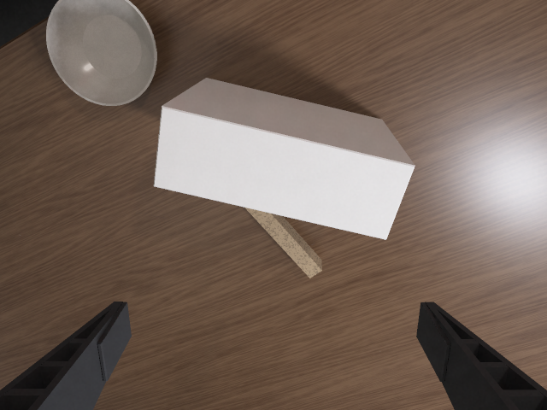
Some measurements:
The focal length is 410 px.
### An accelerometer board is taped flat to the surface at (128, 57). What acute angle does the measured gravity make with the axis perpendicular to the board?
0°

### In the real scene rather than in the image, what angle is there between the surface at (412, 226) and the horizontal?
0°

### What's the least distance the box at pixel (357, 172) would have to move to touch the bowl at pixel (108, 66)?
3.6 centimeters

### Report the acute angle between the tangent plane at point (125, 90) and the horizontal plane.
43°

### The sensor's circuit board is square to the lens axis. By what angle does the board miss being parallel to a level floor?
25°

